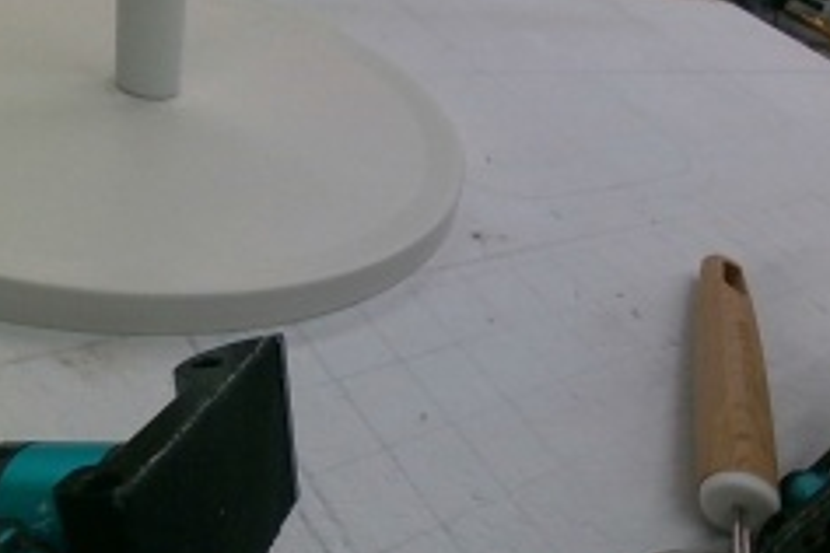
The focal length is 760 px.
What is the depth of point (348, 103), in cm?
27.9
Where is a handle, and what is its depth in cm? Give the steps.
Location: (733, 393)
Edges: (694, 396), (764, 391)
Span in the image = √((764 - 694)² + (396 - 391)²) = 70 px
Actual span ≈ 1.9 cm
Distance from the camera = focal length × actual span / span in the image = 760 × 1.9 / 70 = 20.6 cm
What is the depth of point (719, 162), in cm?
38.3
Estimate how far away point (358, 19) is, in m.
0.37
